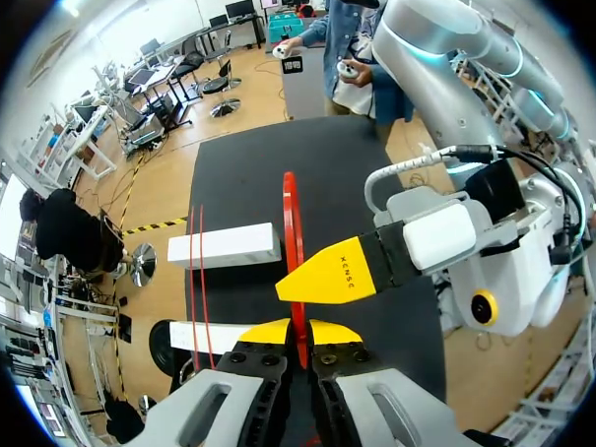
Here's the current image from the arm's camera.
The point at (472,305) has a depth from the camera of 97 millimeters.
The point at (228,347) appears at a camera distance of 355 millimeters.
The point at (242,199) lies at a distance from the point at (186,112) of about 2518 millimeters.
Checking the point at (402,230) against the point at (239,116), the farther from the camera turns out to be the point at (239,116).
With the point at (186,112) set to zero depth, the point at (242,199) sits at -1600 millimeters.
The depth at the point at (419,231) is 75 millimeters.
